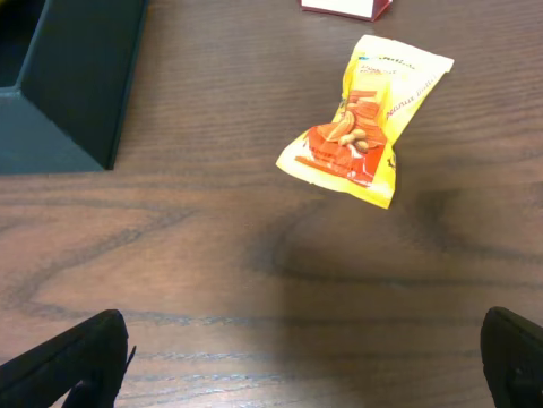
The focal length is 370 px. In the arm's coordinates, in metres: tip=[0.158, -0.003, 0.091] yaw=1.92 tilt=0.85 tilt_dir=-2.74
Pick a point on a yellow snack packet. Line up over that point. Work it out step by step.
Yellow snack packet: at (338, 156)
Spot straight below the gripper: (308, 353)
Offset right in the picture: about 0.017 m
Offset up in the picture: about 0.097 m
Picture right, in the arm's axes = (cos(yaw), sin(yaw)) = (cos(1.92), sin(1.92)) = (-0.342, 0.940)
Picture up, in the arm's axes = (-sin(yaw), cos(yaw)) = (-0.940, -0.342)
Move = offset right * picture right + offset up * picture up = 0.017 * (-0.342, 0.940) + 0.097 * (-0.940, -0.342) = (-0.097, -0.017) m
Target = tip + move = (0.158, -0.003) + (-0.097, -0.017) = (0.061, -0.020) m
Length of the move = sqrt((-0.097)^2 + (-0.017)^2) = 0.098 m
Lined up before the move (within 0.02 m)? 0.098 >= 0.02, so no
